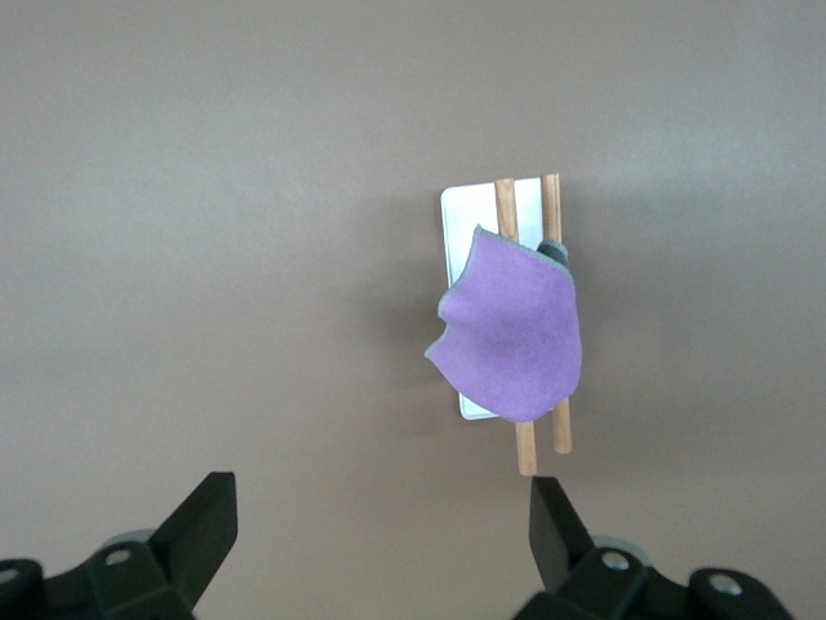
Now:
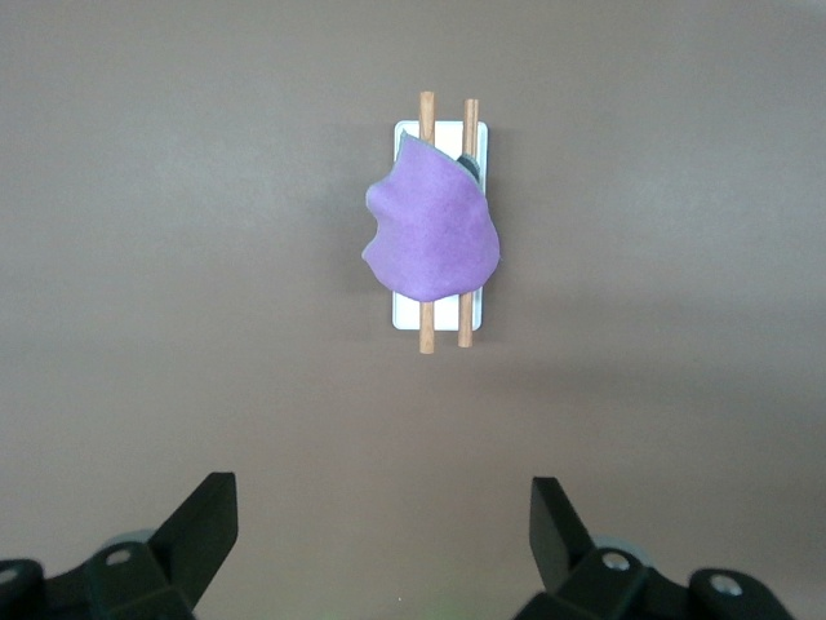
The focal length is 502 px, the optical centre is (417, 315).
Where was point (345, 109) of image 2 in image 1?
[378, 180]
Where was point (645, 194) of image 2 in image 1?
[729, 235]
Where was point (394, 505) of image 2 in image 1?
[480, 600]
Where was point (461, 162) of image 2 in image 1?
[546, 251]
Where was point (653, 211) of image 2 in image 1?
[739, 252]
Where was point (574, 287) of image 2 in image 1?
[657, 346]
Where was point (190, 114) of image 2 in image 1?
[193, 208]
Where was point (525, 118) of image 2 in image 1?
[589, 166]
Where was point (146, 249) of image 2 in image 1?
[164, 370]
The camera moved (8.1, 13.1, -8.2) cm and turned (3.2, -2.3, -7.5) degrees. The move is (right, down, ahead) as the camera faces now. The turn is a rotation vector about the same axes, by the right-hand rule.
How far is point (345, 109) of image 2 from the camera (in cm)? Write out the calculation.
In image 1: (378, 180)
Lens distortion: small
Without the rotation = (378, 180) rotated by (-3.2, 2.3, 7.5) degrees = (414, 207)
Parallax in y = 207 - 109 = 98 px
Pixels from centre = 207 - 315 = -108 px
Depth = (focal length · move down - pixels from centre · move ahead) / parallax = (502 · 13.1 - (-108) · (-8.2)) / 98 = (6576.2 - 885.6) / 98 = 5690.6 / 98 = 58.1 cm
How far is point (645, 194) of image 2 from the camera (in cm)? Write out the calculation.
In image 1: (729, 235)
Lens distortion: small
Without the rotation = (729, 235) rotated by (-3.2, 2.3, 7.5) degrees = (762, 305)
Parallax in x = 762 - 645 = 117 px
Pixels from centre = 762 - 417 = 345 px
Depth = (focal length · move right - pixels from centre · move ahead) / parallax = (502 · 8.1 - 345 · (-8.2)) / 117 = (4066.2 - (-2829)) / 117 = 6895.2 / 117 = 58.9 cm
